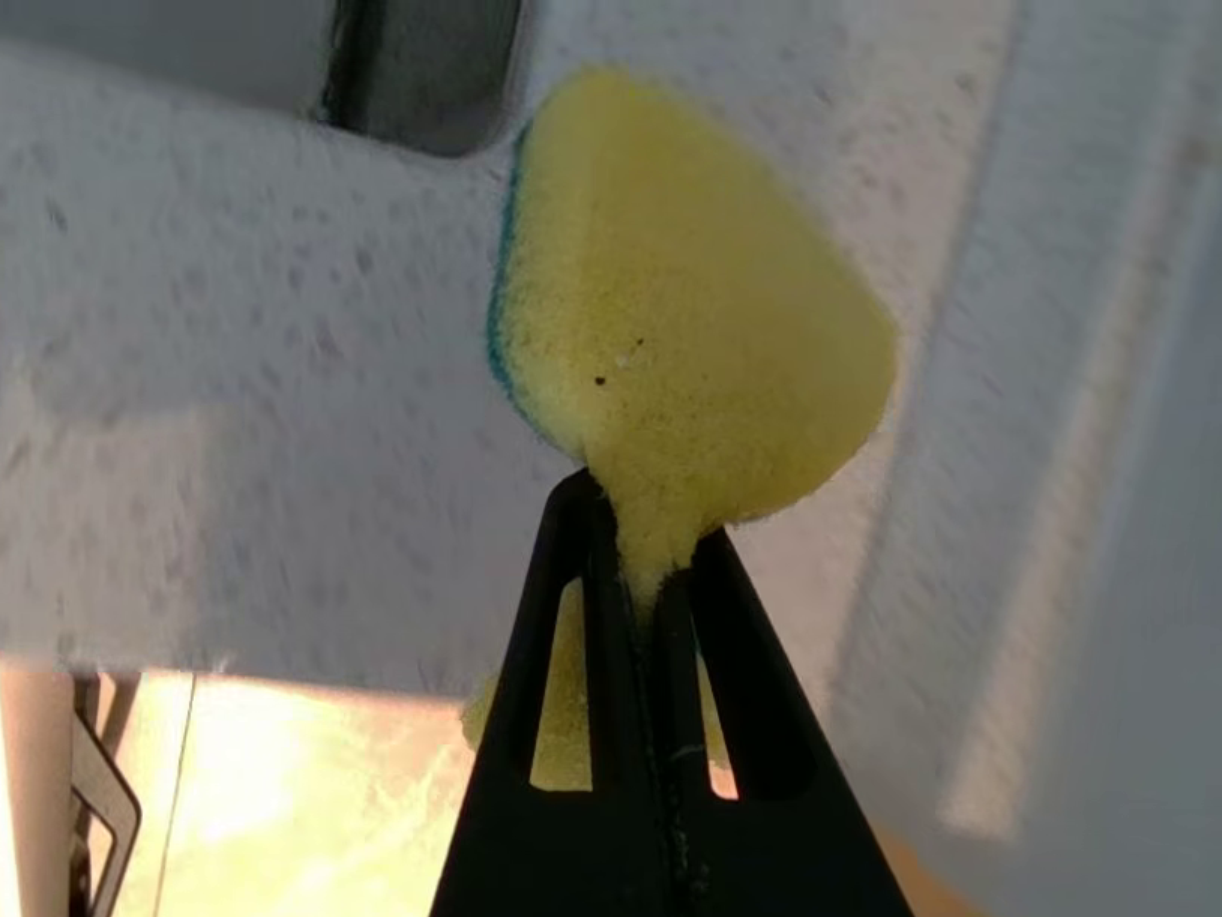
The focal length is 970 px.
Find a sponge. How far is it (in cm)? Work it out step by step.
Location: (689, 327)
Opposite edges: (521, 410), (799, 204)
Span in pixels = √((799 - 521)² + (410 - 204)²) = 346 px
Physical span ≈ 4.7 cm
Depth = focal length × physical span / span in pixels = 970 × 4.7 / 346 = 13.2 cm
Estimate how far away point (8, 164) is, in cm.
15.1
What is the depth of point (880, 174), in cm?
22.3
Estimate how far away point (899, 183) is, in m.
0.224
